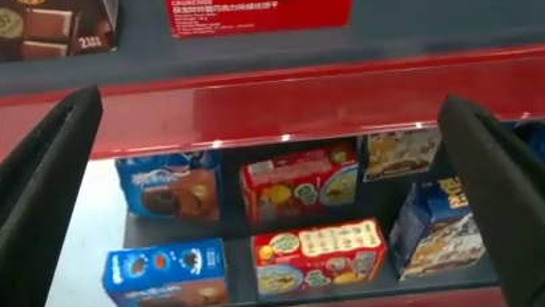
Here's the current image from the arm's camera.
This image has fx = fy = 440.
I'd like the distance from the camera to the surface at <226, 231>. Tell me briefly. Depth: 53.6 centimetres.
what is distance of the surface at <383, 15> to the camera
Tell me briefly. Around 21.8 centimetres.
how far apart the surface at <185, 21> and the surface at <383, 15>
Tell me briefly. Around 9.8 centimetres.
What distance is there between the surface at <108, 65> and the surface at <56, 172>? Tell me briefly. About 11.4 centimetres.
